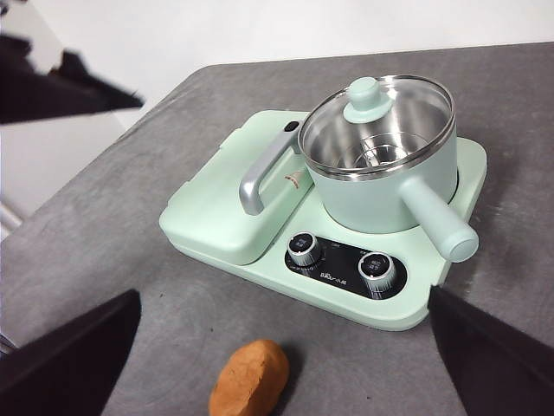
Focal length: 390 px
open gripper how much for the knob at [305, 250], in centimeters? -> 3.3
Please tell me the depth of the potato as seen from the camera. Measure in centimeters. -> 35.9
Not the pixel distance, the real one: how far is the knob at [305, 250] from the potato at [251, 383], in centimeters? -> 13.7
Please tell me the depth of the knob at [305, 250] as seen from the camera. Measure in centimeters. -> 41.1
